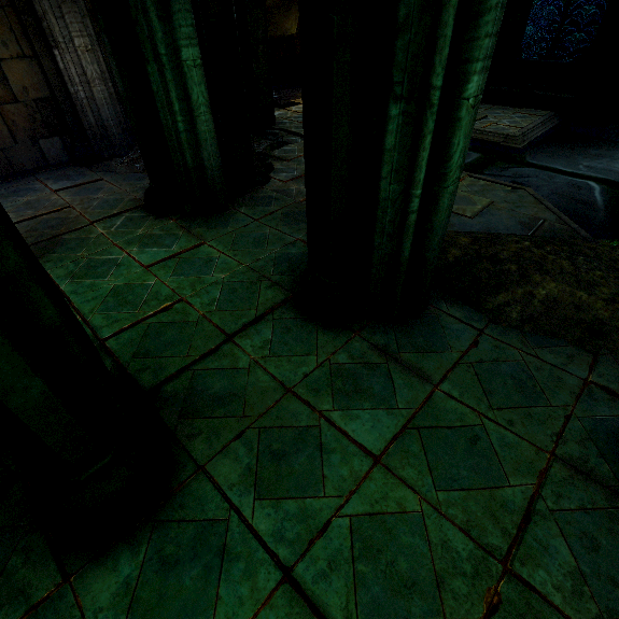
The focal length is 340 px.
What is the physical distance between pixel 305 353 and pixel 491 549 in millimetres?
1732

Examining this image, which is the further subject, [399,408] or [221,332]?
[221,332]

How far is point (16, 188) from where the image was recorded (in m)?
5.77

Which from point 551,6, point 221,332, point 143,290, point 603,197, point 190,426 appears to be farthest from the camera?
point 551,6

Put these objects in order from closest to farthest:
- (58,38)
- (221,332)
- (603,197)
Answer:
(221,332) < (58,38) < (603,197)

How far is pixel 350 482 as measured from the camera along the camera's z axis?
215 centimetres

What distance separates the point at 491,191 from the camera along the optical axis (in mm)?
5711

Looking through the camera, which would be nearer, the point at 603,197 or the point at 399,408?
the point at 399,408

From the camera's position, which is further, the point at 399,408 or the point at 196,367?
the point at 196,367

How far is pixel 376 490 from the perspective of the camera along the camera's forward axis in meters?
2.09

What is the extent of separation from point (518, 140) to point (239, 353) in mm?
8717

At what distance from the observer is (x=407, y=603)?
5.60ft

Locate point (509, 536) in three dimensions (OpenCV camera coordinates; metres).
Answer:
(1.11, 1.25, 1.92)

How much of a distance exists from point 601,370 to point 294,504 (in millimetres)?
2548

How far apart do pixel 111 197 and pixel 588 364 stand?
633cm

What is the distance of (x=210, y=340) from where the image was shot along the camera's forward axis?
121 inches

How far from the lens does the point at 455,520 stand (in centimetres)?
198

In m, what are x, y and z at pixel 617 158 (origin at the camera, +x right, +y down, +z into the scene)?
(6.98, -3.42, 7.59)

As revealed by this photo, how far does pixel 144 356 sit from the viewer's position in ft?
9.71

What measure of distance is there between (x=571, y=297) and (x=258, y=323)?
2894 mm

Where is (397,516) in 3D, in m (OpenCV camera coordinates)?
(0.50, 1.17, 1.99)

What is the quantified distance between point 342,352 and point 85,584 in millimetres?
2082

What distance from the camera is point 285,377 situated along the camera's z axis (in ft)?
9.05
